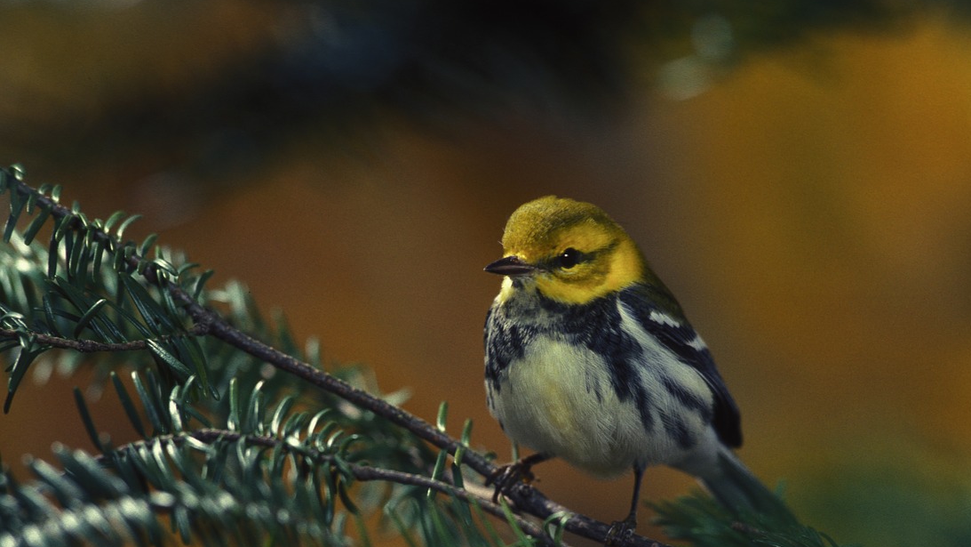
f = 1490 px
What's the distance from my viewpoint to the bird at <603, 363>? ~8.2 inches
